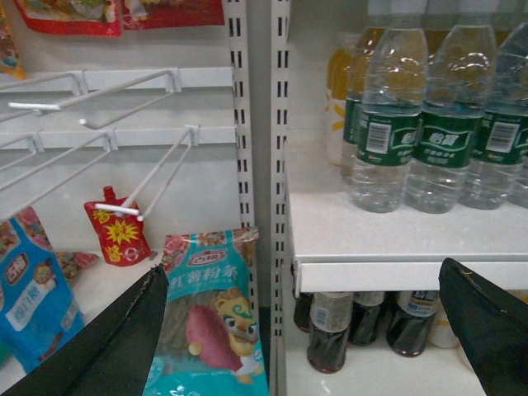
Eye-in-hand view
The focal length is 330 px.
Query: I'd like the distance from the camera to the teal snack bag. I need it in cm. Return JSON.
Result: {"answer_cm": 49.4}
Query: What lateral correction lines the TCP up with the teal snack bag, in cm? Return JSON. Positive means left.
Result: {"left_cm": 9.0}
Query: From the end effector's own viewpoint, up or down to point at the teal snack bag? Return JSON.
Result: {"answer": "down"}
